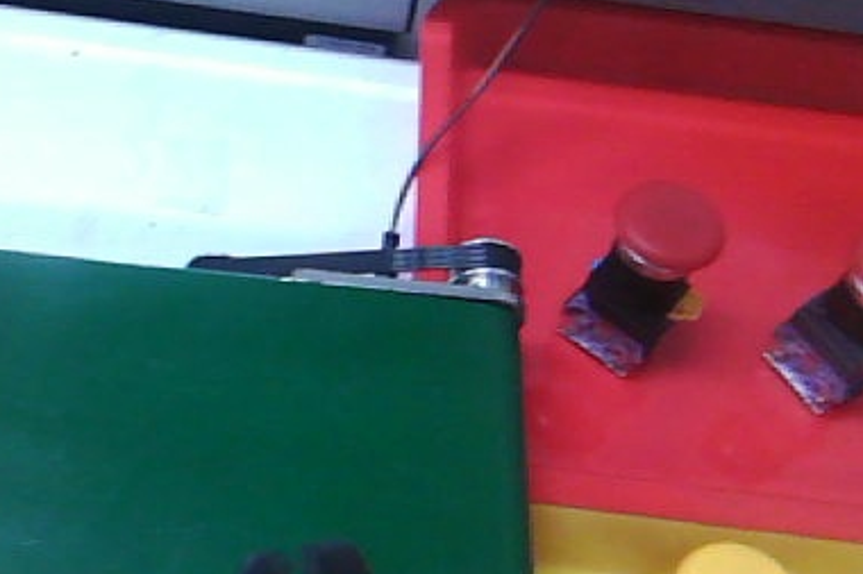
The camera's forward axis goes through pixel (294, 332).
**Question:** If the camera's axes are x right, y down, z forward, what are the coordinates of the red button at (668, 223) relative to the camera, in millimetres?
**Answer:** (128, -37, 385)

